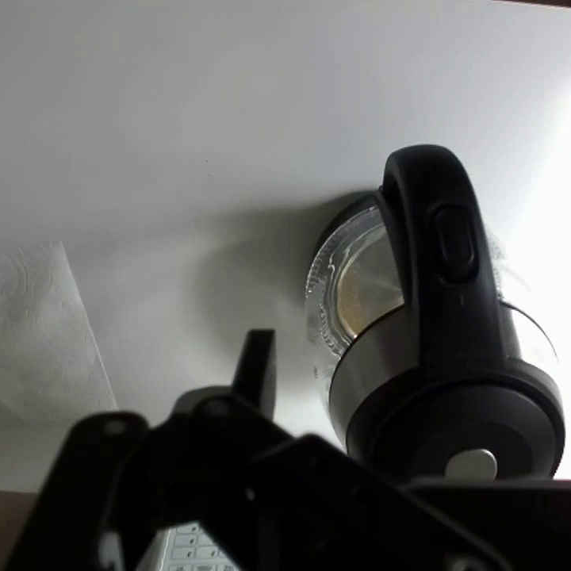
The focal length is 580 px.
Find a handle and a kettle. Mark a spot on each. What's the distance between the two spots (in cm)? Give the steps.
Handle: at (427, 199), depth ≈ 28.3 cm
Kettle: at (433, 354), depth ≈ 26.0 cm
Offset across the image ≈ 7.3 cm
Depth offset = 28.3 - 26.0 = 2.3 cm
Total distance = sqrt(offset across the image^2 + depth offset^2) = sqrt(7.3^2 + 2.3^2) = 7.7 cm
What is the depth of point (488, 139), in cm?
44.5
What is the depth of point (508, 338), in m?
0.28
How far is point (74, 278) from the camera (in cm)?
49.0
